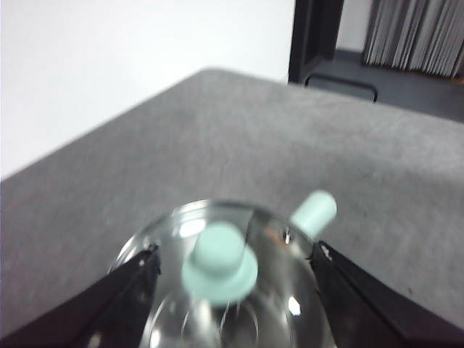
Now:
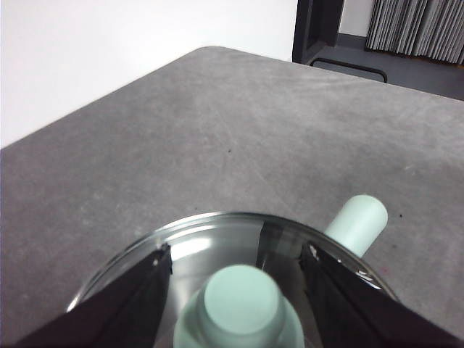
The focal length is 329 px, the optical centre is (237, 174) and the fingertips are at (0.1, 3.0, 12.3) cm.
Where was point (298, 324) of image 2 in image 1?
[253, 262]
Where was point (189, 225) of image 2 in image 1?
[185, 215]
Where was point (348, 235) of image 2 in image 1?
[305, 219]
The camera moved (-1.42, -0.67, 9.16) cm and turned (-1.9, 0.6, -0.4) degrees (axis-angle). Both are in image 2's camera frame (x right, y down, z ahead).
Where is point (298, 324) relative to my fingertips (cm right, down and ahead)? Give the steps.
Match in image 1: (253, 262)
Lens distortion: small
Without the rotation = (253, 262) rotated by (1.9, -0.6, 0.4) degrees = (249, 250)
Shift in y = 250 − 324 = -74 px
Pixels from centre = 250 − 174 = 76 px
Depth = (focal length × move down − pixels from centre × move ahead) / shift = (329 × (-0.67) − 76 × 9.16) / (-74) = (-220.43 − 696.16) / (-74) = -916.59 / (-74) = 12.4 cm
Right of the camera = (x − centre x) × depth / focal length = (298 − 237) × 12.4 / 329 = 2.3 cm
Down from the camera = (y − centre y) × depth / focal length = (324 − 174) × 12.4 / 329 = 5.7 cm
From the fingertips = (right, down, depth) − fingertips = (2.3, 5.7, 12.4) − (0.1, 3.0, 12.3) = (2.2, 2.7, 0.1) cm
Would closing now pinch that exact spot? no
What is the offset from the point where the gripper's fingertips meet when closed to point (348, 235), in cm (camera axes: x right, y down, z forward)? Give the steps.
Match in image 1: (305, 219)
Lens distortion: small
Without the rotation = (305, 219) rotated by (1.9, -0.6, 0.4) degrees = (301, 208)
Shift in x = 301 − 348 = -47 px
Pixels from centre = 301 − 237 = 64 px
Depth = (focal length × move right − pixels from centre × move ahead) / shift = (329 × (-1.42) − 64 × 9.16) / (-47) = (-467.18 − 586.24) / (-47) = -1053.42 / (-47) = 22.4 cm
Right of the camera = (x − centre x) × depth / focal length = (348 − 237) × 22.4 / 329 = 7.6 cm
Down from the camera = (y − centre y) × depth / focal length = (235 − 174) × 22.4 / 329 = 4.2 cm
From the fingertips = (right, down, depth) − fingertips = (7.6, 4.2, 22.4) − (0.1, 3.0, 12.3) = (7.5, 1.2, 10.1) cm
Would closing now pinch that exact spot? no
